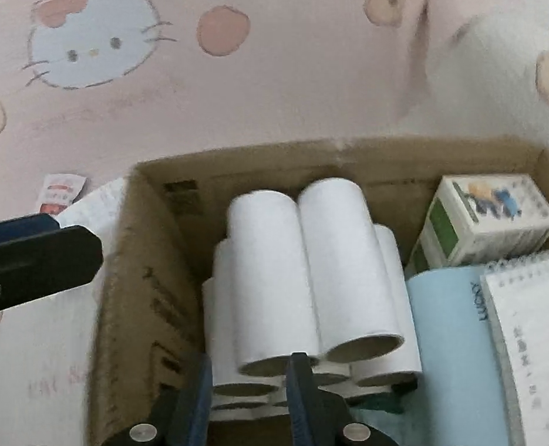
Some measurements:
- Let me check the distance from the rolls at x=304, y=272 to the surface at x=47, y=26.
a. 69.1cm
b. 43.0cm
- b
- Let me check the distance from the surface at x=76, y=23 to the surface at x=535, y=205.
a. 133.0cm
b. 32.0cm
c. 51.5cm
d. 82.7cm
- c
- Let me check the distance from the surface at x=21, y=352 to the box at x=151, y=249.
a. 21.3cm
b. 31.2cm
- b
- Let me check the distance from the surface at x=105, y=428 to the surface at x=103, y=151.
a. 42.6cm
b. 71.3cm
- a
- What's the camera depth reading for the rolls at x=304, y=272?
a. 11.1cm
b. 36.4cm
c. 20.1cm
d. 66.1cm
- c
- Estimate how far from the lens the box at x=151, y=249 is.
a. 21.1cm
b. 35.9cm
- a
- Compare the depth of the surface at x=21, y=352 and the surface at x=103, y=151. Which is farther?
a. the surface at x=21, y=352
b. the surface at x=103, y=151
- b
